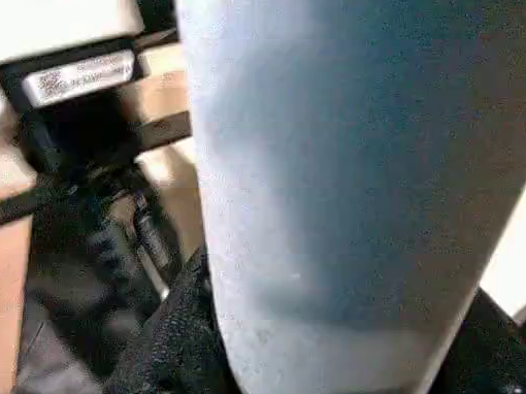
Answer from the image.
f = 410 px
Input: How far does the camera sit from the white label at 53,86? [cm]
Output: 15.3
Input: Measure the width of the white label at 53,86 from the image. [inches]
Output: 0.5
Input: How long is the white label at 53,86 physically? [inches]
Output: 1.6
